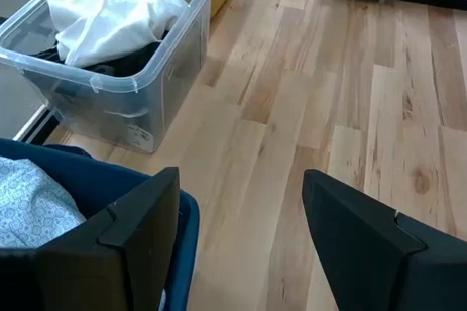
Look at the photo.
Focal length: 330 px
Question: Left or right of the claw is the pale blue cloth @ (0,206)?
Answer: left

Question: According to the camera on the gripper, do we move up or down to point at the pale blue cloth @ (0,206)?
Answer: down

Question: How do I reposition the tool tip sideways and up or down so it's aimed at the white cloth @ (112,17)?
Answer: left by 12.1 centimetres and up by 5.1 centimetres

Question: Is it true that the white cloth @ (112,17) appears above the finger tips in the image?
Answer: yes

